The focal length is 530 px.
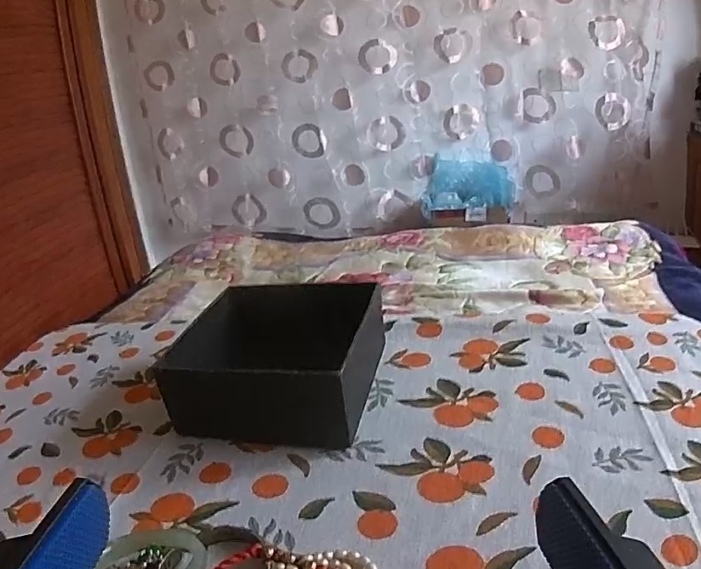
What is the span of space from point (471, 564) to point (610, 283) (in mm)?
1072

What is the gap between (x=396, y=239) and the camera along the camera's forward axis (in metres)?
1.47

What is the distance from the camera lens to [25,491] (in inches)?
11.41

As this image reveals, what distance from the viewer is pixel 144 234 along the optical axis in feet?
7.95

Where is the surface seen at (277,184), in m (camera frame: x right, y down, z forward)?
(-0.311, -0.439, 2.238)

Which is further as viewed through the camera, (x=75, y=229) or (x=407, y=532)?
(x=75, y=229)

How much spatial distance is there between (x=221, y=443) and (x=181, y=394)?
0.142 ft

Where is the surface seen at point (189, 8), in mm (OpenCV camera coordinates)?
(-672, -1211, 1970)

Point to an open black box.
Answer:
[276,370]

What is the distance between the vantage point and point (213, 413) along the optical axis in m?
0.32

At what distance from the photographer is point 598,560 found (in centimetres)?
7.3

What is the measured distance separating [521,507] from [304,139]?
2.05 metres

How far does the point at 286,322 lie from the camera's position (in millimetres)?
416

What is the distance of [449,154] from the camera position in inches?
82.56

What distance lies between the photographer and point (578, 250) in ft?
4.28

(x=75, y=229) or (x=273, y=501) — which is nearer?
(x=273, y=501)

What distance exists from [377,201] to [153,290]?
3.799ft

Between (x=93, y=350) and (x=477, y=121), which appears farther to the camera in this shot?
(x=477, y=121)
